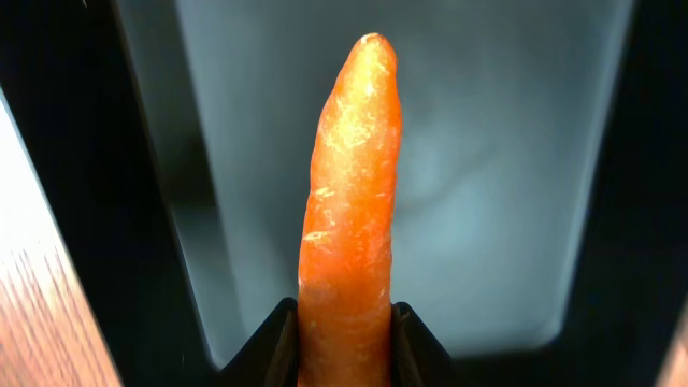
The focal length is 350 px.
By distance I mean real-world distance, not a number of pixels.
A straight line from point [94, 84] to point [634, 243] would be 19.6 centimeters long.
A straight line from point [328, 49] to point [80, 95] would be 8.1 centimeters long.
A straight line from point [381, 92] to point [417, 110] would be 5.4 centimeters long.
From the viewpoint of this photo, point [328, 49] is 11.9 centimeters away.
